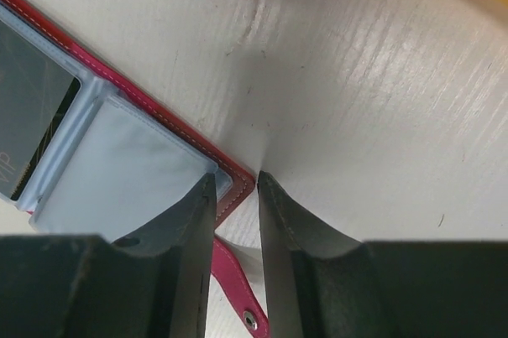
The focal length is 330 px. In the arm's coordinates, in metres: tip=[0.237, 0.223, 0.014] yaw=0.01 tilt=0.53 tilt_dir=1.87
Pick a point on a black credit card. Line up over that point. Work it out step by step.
Black credit card: at (23, 94)
Spot straight below the gripper: (237, 179)
Offset right in the picture ≈ -0.098 m
Offset up in the picture ≈ 0.037 m
Picture right, in the arm's axes = (cos(yaw), sin(yaw)) = (cos(0.01), sin(0.01)) = (1.000, 0.010)
Picture up, in the arm's axes = (-sin(yaw), cos(yaw)) = (-0.010, 1.000)
Move = offset right * picture right + offset up * picture up = -0.098 * (1.000, 0.010) + 0.037 * (-0.010, 1.000) = (-0.098, 0.036) m
Goal = tip + move = (0.237, 0.223) + (-0.098, 0.036) = (0.139, 0.259) m
Distance to move = sqrt((-0.098)^2 + 0.036^2) = 0.104 m
Lined up to begin with (within 0.02 m)? 0.104 >= 0.02, so no
